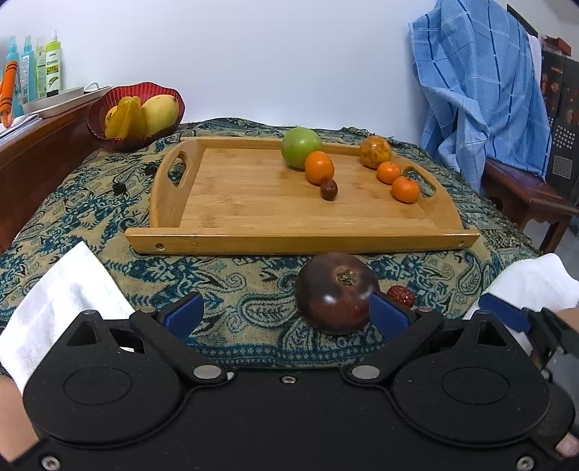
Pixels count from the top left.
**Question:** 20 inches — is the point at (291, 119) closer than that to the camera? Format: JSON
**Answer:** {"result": false}

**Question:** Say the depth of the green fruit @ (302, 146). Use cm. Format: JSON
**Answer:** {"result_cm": 35.2}

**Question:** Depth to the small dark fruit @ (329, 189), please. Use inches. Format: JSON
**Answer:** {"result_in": 12.4}

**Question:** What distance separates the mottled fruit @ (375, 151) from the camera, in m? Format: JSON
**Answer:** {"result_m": 0.399}

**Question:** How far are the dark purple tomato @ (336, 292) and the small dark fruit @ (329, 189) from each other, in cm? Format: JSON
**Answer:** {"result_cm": 16.2}

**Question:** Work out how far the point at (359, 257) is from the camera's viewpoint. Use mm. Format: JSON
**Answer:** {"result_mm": 261}

